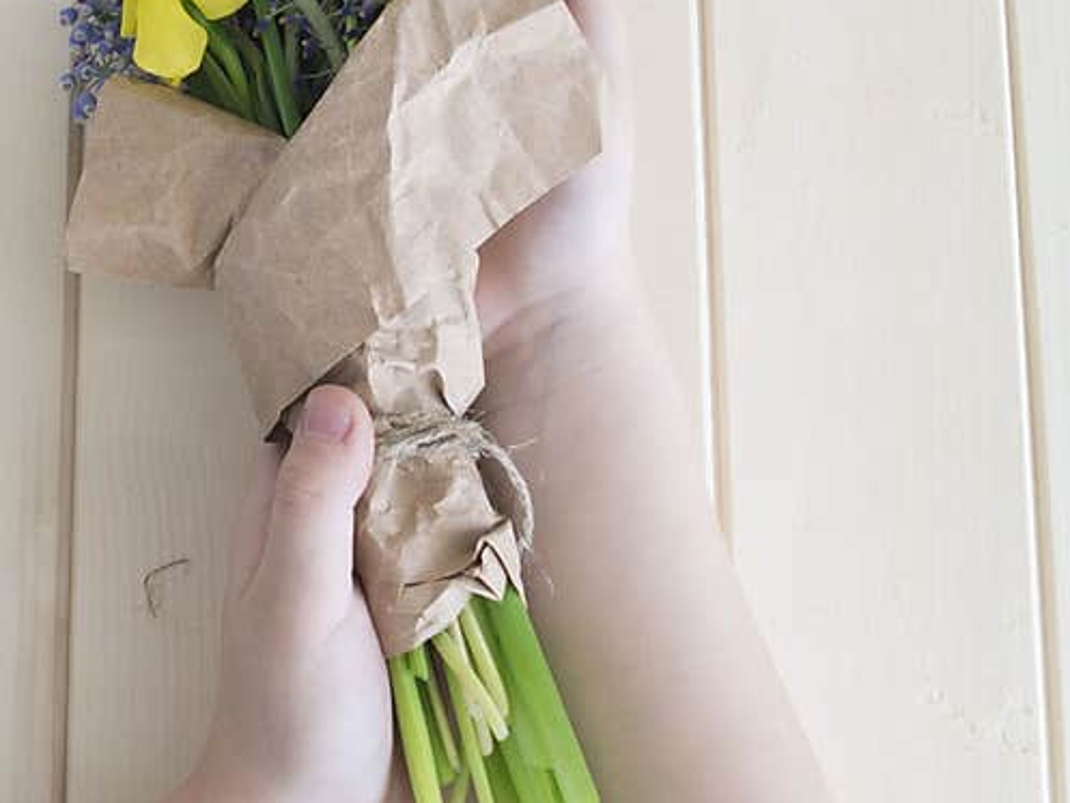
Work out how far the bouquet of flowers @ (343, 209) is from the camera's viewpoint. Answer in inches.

19.9 in

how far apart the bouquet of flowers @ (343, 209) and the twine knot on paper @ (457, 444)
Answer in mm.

55 mm

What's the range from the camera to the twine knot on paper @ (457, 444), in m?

0.515 m

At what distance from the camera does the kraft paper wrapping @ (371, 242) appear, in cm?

50.3 cm

